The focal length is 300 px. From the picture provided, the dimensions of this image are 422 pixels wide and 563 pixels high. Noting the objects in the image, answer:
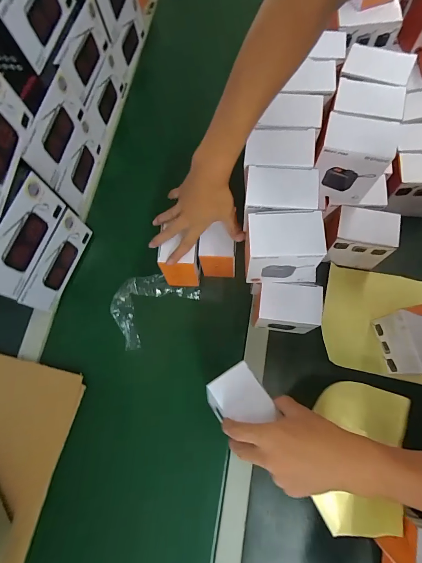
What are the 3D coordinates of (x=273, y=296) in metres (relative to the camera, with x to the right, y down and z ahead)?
(0.102, 0.025, 0.488)

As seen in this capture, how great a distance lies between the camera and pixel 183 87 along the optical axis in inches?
41.38

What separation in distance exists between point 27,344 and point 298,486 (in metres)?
0.542

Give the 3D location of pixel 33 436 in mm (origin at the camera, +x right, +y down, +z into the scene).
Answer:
(-316, 276, 534)

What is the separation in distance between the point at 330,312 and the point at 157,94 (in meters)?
0.938

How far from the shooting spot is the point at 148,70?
947mm

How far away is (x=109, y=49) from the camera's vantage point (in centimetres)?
69.4

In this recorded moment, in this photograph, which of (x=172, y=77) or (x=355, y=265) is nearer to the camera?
(x=355, y=265)

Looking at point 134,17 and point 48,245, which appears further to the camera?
point 134,17

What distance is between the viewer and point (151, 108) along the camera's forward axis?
108.1 centimetres

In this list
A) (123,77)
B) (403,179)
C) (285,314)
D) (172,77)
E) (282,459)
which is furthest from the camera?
(172,77)

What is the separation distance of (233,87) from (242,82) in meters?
0.012

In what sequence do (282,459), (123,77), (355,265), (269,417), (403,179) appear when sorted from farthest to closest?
(123,77), (355,265), (403,179), (269,417), (282,459)

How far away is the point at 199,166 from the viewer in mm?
423

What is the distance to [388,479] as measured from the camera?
11.39 inches

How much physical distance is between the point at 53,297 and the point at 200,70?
0.898 m

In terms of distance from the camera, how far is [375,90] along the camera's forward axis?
452 millimetres

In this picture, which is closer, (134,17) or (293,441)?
(293,441)

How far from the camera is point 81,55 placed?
1.961 ft

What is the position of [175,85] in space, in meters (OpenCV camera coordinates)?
(-0.122, -0.671, 1.029)

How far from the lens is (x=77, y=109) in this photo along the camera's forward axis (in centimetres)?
61.0

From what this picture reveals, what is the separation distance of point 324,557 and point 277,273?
1.505 ft

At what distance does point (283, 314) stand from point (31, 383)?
47.9cm
